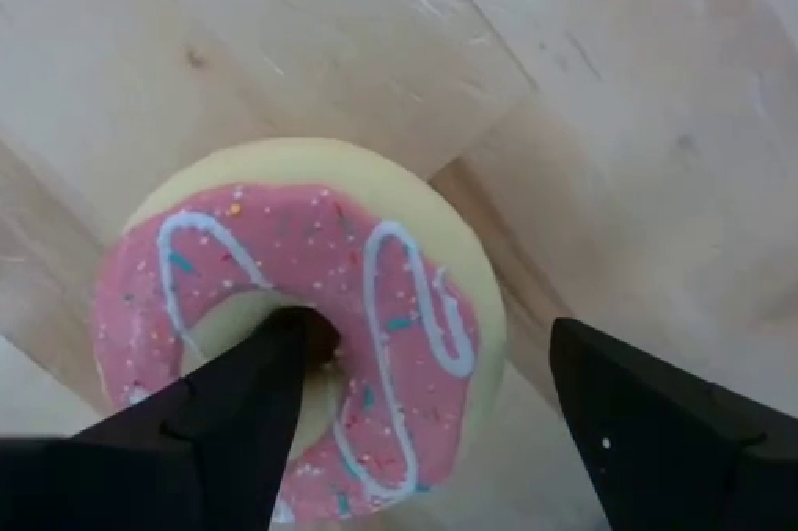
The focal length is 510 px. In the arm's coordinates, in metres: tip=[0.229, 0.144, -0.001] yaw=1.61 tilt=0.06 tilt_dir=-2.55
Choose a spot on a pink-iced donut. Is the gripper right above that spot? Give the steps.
Pink-iced donut: pixel (267, 231)
Going straight down, the gripper lands at: (431, 338)
Offset right in the picture ≈ -0.029 m
Offset up in the picture ≈ 0.028 m
Picture right, in the arm's axes = (cos(yaw), sin(yaw)) = (cos(1.61), sin(1.61)) = (-0.039, 0.999)
Picture up, in the arm's axes = (-sin(yaw), cos(yaw)) = (-0.999, -0.039)
Move = offset right × picture right + offset up × picture up = -0.029 × (-0.039, 0.999) + 0.028 × (-0.999, -0.039) = (-0.027, -0.030) m
Goal = tip + move = (0.229, 0.144) + (-0.027, -0.030) = (0.202, 0.114) m
Length of the move = √((-0.027)² + (-0.030)²) = 0.040 m
Lined up (within 0.02 m)? 0.040 ≥ 0.02, so no
